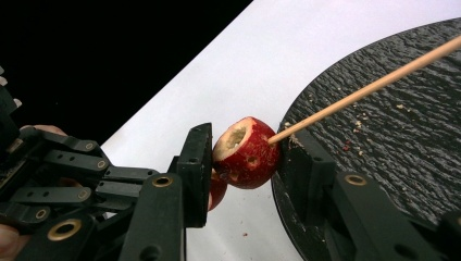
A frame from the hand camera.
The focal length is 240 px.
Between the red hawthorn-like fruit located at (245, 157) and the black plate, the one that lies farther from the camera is the black plate.
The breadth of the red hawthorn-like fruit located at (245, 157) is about 1.1 inches.
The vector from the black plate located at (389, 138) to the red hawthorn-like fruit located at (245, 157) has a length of 4.9 inches.
